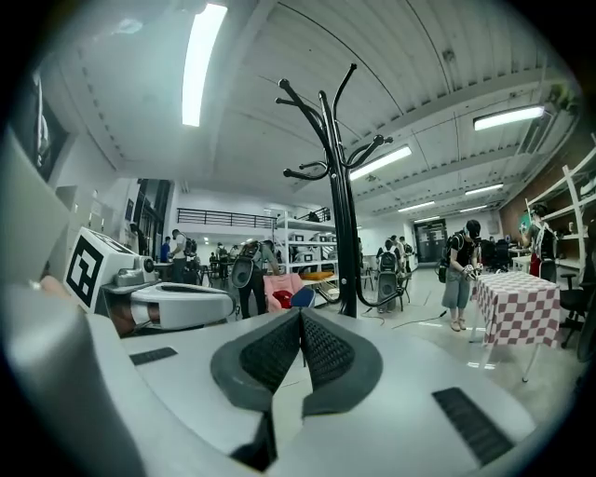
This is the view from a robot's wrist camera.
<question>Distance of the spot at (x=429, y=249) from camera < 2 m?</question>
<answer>No.</answer>
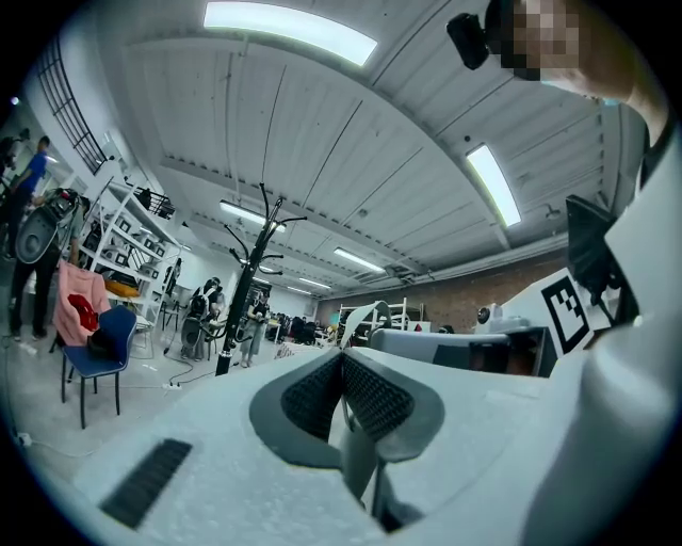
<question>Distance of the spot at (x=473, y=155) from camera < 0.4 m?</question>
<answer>No.</answer>
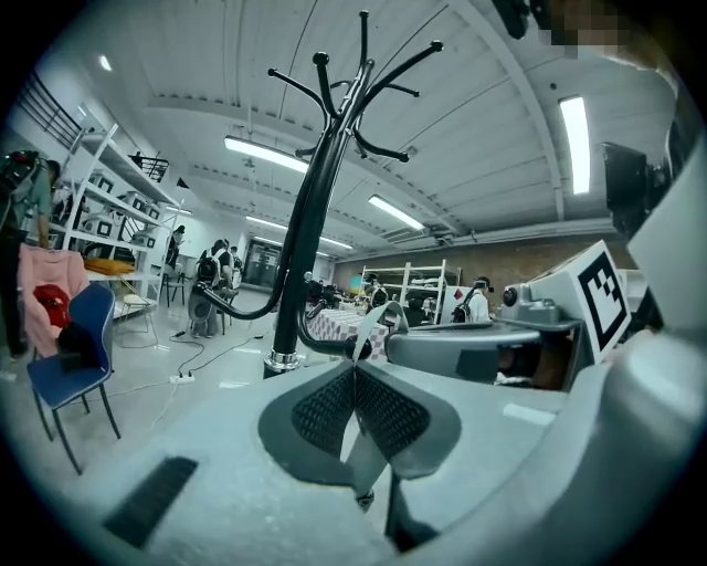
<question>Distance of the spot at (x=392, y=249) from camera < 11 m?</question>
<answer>Yes.</answer>
